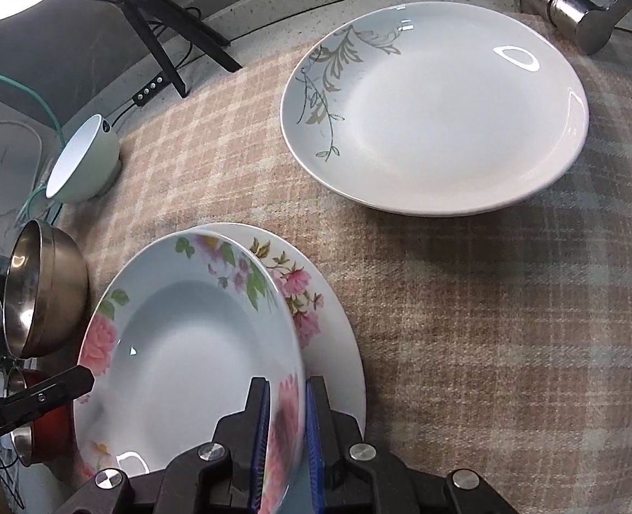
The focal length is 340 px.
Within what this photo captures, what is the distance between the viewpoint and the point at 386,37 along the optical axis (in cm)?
20.7

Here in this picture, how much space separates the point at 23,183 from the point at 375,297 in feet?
2.26

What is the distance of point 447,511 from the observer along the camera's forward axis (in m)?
0.06

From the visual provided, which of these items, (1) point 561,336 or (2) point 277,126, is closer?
(1) point 561,336

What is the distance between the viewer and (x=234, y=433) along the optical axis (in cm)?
8.1

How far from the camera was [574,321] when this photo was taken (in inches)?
4.83

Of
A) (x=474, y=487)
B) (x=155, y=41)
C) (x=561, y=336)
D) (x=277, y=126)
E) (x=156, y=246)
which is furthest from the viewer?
(x=155, y=41)

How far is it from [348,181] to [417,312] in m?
0.07

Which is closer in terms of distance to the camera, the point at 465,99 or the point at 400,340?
the point at 400,340

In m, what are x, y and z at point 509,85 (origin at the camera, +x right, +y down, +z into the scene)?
(0.120, -0.109, 0.163)

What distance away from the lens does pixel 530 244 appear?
142 mm

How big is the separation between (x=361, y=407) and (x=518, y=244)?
4.23 inches

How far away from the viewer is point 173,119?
1.019 ft

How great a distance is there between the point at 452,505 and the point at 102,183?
0.39m

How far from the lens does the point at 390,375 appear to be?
0.15m

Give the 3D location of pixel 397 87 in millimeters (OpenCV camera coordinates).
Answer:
(56, -114, 200)

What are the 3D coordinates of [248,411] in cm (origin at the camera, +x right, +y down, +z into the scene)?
(-2.0, 4.6, 9.1)

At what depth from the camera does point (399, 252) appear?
0.17 m

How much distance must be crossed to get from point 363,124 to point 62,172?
0.35m

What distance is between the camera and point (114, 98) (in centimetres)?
46.3

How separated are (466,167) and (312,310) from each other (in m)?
0.11

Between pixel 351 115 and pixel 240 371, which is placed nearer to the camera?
pixel 240 371

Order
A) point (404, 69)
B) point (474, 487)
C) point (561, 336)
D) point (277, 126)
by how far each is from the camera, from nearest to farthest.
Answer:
point (474, 487) → point (561, 336) → point (404, 69) → point (277, 126)
